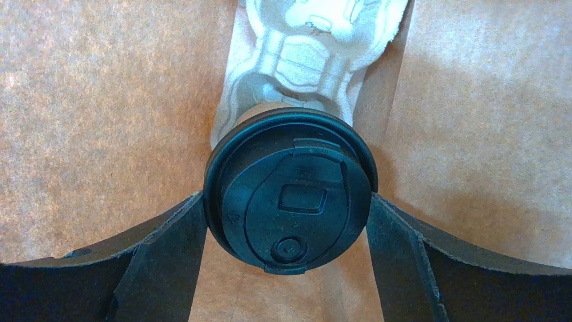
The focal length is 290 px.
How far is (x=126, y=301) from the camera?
0.072m

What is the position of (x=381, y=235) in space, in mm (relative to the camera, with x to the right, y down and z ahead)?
(39, 30, 121)

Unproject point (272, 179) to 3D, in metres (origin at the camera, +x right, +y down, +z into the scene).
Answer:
(-0.007, 0.006, 0.117)

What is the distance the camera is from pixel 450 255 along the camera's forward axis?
0.240 ft

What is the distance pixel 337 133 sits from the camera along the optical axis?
131 mm

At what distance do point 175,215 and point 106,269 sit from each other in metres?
0.045

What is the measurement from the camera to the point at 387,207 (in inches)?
4.71

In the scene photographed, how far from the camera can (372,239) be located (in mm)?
134

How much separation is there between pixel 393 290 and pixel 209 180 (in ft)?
0.286

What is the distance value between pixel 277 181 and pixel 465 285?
72 millimetres

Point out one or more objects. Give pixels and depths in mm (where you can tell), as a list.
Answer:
- round black lid (289, 194): 122 mm
- grey-brown pulp tray (312, 57)

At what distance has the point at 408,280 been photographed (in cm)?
9.5

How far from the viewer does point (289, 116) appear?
0.126 metres

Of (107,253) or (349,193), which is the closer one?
(107,253)

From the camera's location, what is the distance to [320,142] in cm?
11.8

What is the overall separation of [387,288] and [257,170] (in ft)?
0.230

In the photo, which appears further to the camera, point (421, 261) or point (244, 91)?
point (244, 91)

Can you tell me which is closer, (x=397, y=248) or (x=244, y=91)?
(x=397, y=248)
